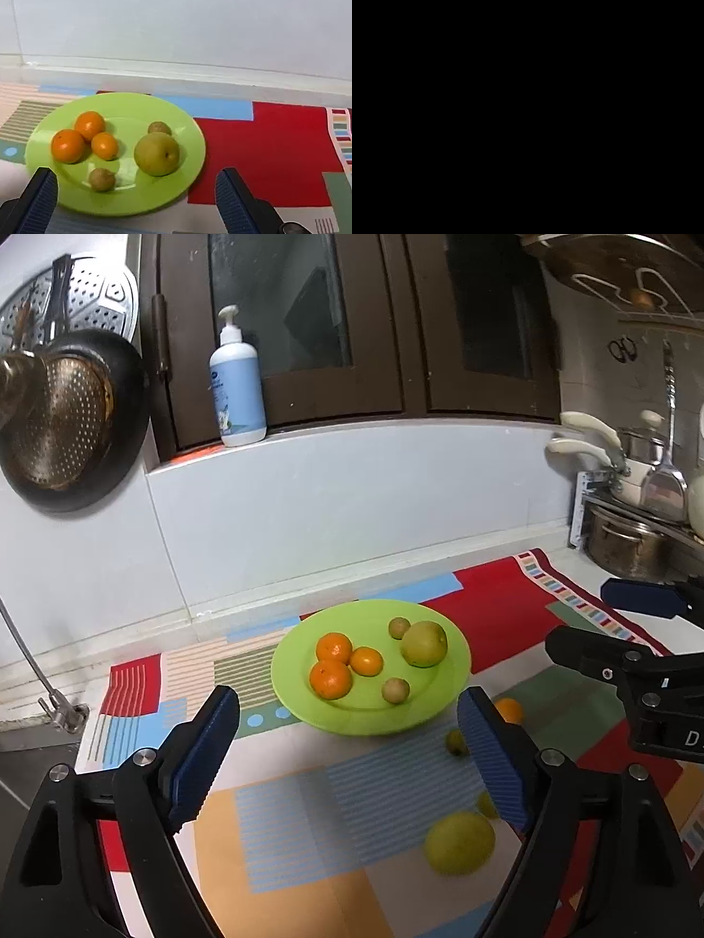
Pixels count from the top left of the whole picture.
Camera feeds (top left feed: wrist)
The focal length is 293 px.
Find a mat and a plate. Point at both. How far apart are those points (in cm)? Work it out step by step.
Mat: pixel (264, 146), depth ≈ 35.7 cm
Plate: pixel (179, 184), depth ≈ 29.5 cm
Difference across the image ≈ 12.7 cm
Depth difference = 35.7 - 29.5 = 6.2 cm
Distance = √(difference across the image² + depth difference²) = √(12.7² + 6.2²) = 14.1 cm
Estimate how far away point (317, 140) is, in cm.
35.8
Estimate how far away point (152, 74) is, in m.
0.450
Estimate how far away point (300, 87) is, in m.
0.408
